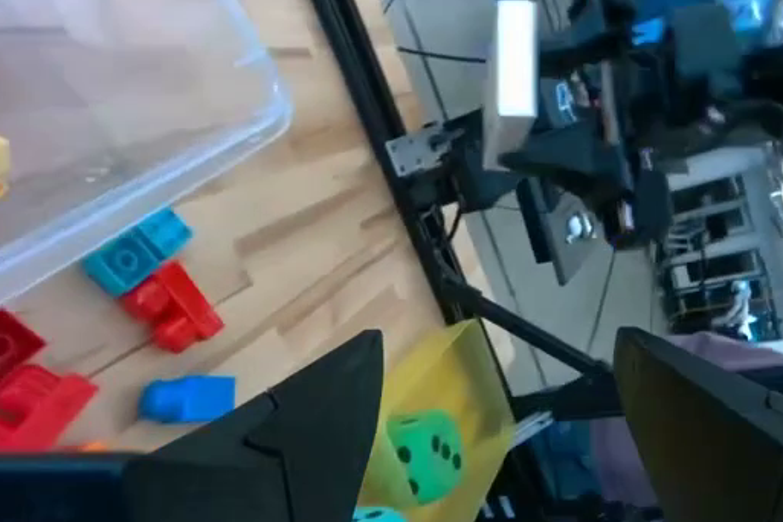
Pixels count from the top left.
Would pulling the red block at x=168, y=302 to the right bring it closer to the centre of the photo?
Yes

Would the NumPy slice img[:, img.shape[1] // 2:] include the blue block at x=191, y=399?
No

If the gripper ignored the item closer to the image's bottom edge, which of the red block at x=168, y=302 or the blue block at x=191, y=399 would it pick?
The red block

